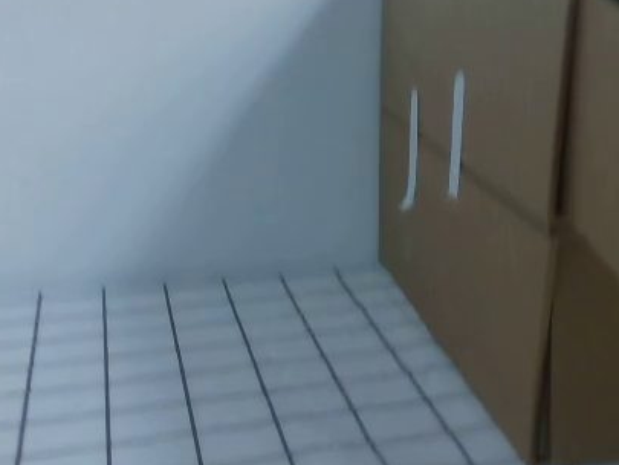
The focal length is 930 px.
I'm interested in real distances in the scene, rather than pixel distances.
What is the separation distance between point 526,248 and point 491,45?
0.368ft

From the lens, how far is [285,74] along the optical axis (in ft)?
2.308

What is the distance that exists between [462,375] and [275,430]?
0.123 metres

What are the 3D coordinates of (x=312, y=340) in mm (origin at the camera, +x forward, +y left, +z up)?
(636, -2, -74)

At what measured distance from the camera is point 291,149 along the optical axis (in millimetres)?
725

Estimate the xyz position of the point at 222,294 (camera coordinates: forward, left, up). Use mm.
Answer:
(725, 67, -48)

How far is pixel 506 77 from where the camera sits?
46.8 centimetres

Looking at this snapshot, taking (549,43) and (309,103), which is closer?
(549,43)

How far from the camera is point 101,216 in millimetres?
721

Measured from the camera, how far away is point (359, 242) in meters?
0.761

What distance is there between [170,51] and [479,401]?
0.337 metres

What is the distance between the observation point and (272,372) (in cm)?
59.4

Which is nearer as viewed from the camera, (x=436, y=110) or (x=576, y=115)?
(x=576, y=115)

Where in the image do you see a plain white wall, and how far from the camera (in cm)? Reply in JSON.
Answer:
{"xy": [118, 58], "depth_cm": 68.0}

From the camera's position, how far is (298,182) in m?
0.736

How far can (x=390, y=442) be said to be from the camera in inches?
19.89

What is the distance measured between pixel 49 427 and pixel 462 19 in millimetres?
330
